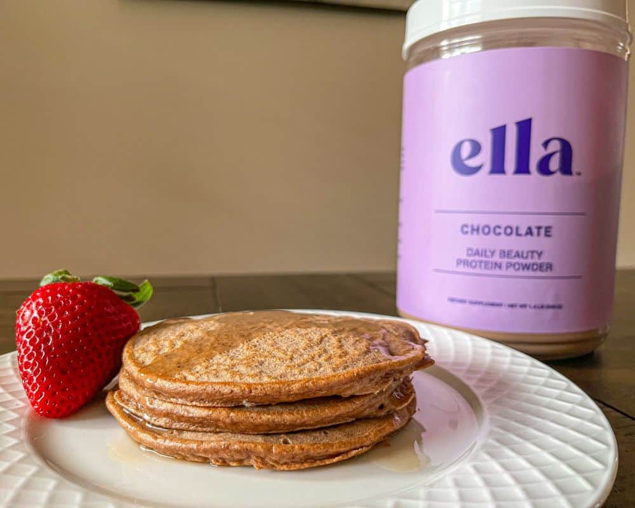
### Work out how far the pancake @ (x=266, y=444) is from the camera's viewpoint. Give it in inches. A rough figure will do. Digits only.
11

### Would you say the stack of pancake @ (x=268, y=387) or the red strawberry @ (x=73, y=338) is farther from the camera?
red strawberry

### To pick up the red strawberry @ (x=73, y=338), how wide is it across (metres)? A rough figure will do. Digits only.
0.04

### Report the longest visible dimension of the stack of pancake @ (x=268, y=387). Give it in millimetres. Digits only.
110

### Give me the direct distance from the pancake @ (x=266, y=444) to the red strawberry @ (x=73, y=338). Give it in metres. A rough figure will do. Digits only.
0.09

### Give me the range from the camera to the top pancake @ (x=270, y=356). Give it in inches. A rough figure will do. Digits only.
11

